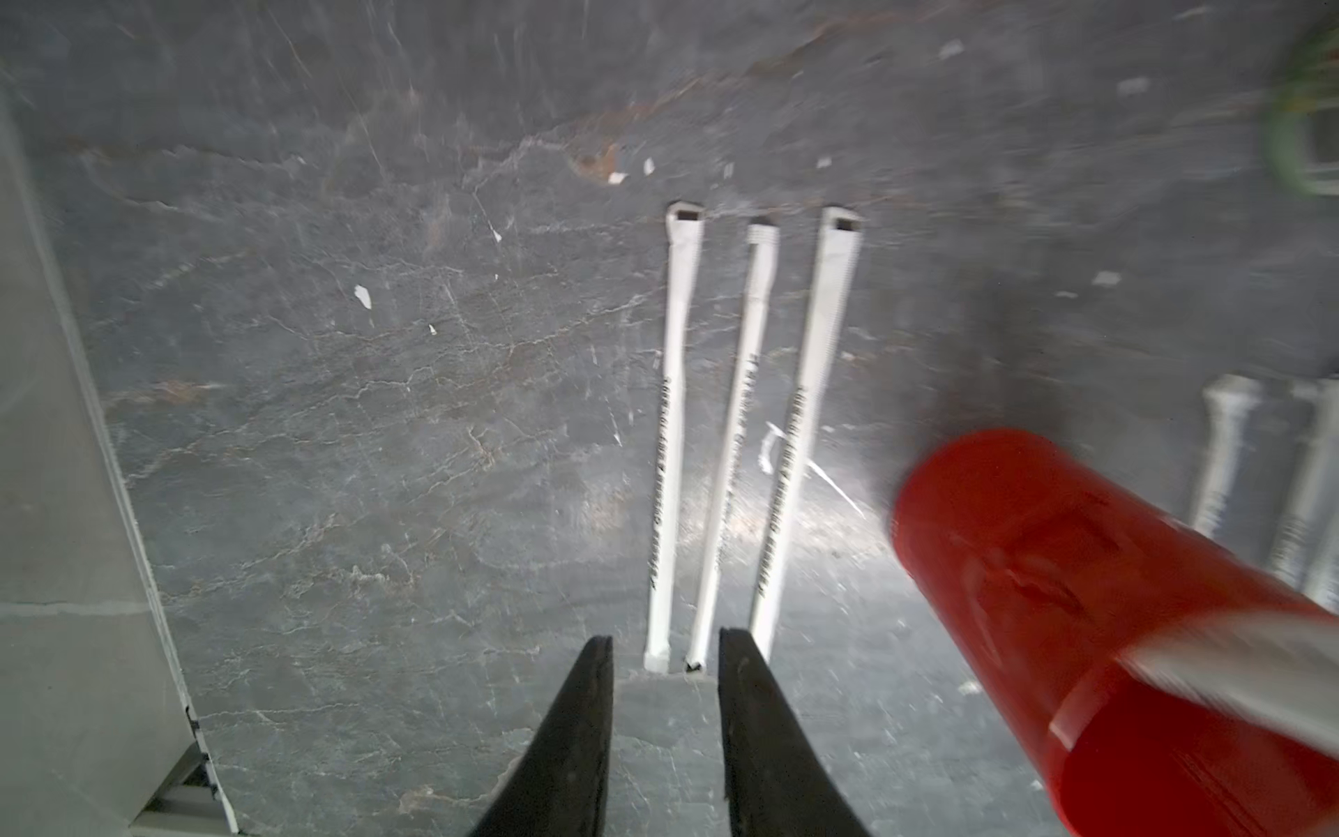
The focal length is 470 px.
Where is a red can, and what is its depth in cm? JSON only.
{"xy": [1053, 570], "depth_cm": 14.9}
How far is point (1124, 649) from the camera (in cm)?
12.4
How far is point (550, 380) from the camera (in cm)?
22.7
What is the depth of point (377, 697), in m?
0.29
